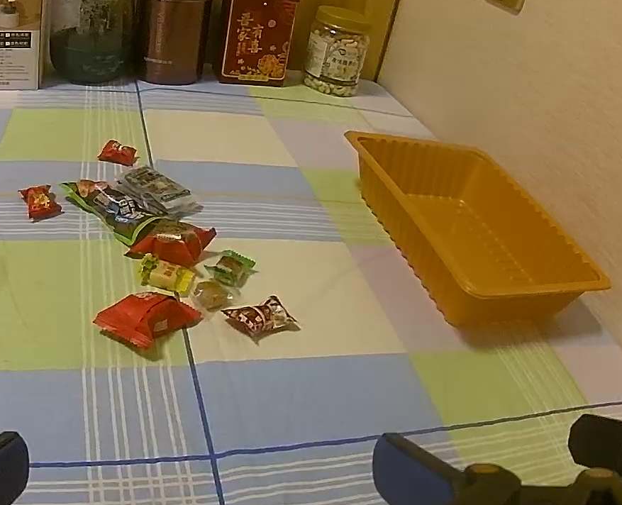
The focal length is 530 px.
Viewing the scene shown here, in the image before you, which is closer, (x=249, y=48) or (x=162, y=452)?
(x=162, y=452)

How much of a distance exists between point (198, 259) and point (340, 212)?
0.607ft

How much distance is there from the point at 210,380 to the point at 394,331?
0.547ft

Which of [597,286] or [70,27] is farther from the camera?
[70,27]

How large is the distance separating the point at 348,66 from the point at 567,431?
0.65 m

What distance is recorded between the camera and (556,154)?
2.039 ft

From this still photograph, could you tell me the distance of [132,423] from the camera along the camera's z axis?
305mm

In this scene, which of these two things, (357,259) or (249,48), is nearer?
(357,259)

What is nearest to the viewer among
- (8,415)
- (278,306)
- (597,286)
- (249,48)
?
(8,415)

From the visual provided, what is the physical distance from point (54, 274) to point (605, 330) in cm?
57.2

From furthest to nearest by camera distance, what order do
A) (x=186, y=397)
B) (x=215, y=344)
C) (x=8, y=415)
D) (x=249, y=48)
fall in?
(x=249, y=48), (x=215, y=344), (x=186, y=397), (x=8, y=415)

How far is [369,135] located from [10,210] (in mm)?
391

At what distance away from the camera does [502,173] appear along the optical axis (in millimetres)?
629

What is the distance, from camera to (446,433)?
0.37 metres

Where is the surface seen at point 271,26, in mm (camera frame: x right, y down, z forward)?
(-48, -351, 771)

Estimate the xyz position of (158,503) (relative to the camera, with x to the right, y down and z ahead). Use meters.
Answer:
(-0.083, 0.142, 0.267)

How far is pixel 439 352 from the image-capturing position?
0.43m

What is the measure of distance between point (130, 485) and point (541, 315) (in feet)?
1.38

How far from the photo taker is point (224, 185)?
55.7 centimetres

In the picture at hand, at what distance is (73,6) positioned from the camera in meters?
0.64

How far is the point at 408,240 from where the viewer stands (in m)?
0.51

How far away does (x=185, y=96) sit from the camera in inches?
28.89

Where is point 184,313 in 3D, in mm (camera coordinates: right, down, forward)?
(-93, 45, 384)
